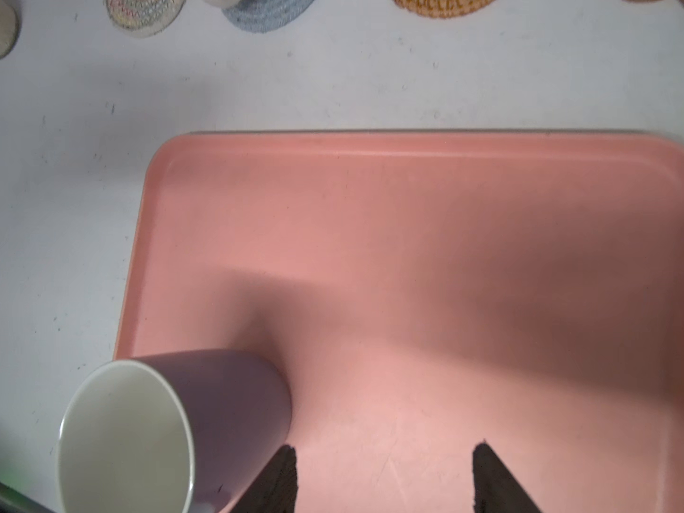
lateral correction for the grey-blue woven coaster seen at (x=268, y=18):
Left.
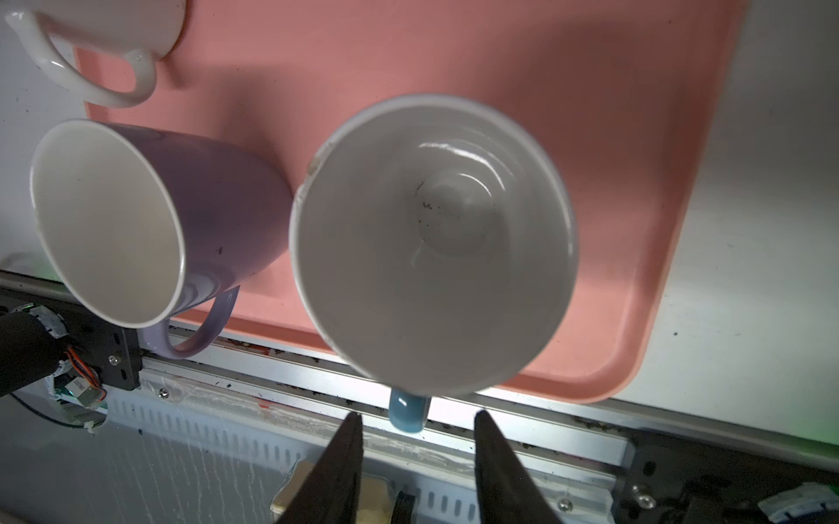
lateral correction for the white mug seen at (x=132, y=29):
Left.
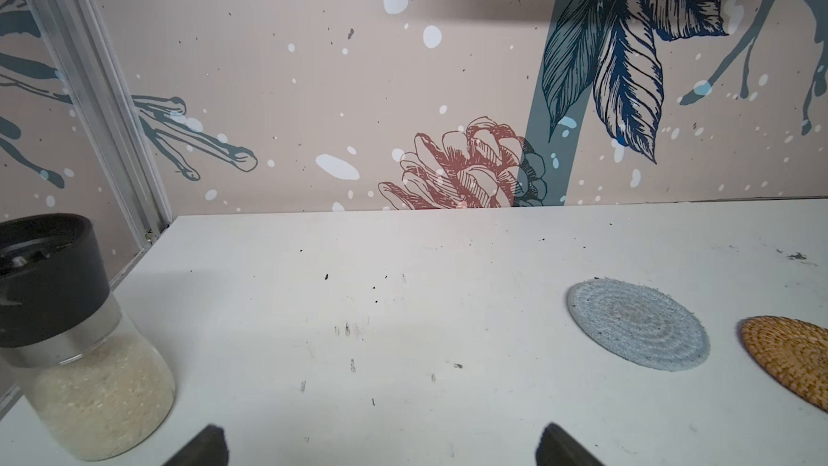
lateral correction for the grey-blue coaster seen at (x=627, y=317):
Right.
